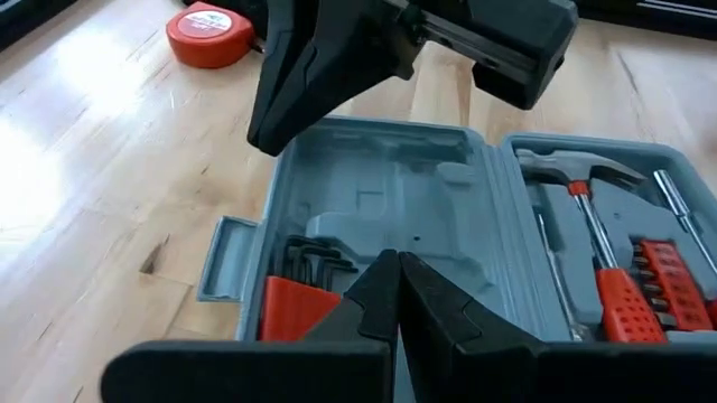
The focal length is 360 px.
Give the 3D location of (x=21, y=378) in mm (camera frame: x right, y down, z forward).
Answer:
(-145, 74, 154)

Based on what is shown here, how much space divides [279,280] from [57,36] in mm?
304

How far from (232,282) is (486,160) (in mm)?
156

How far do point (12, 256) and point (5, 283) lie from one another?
15 mm

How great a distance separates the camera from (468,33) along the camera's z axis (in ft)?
0.457

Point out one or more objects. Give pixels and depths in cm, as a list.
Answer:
- red-handled hammer [592,222]: 20.2 cm
- red tape measure [207,31]: 28.2 cm

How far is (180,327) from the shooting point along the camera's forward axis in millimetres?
171

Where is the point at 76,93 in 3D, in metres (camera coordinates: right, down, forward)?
(-0.205, -0.080, 0.258)

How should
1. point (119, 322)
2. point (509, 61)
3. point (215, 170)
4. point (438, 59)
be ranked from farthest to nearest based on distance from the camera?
point (438, 59) > point (215, 170) > point (119, 322) > point (509, 61)

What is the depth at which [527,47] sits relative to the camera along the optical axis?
4.56 inches

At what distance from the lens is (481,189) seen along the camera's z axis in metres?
0.211

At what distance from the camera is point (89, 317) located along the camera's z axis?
0.559ft

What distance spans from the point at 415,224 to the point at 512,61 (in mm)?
101

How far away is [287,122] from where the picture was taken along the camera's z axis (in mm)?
165

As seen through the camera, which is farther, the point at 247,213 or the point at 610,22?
the point at 610,22

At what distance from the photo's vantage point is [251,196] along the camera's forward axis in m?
0.218

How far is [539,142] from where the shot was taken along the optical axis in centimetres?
23.3

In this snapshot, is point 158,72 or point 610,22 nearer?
point 158,72
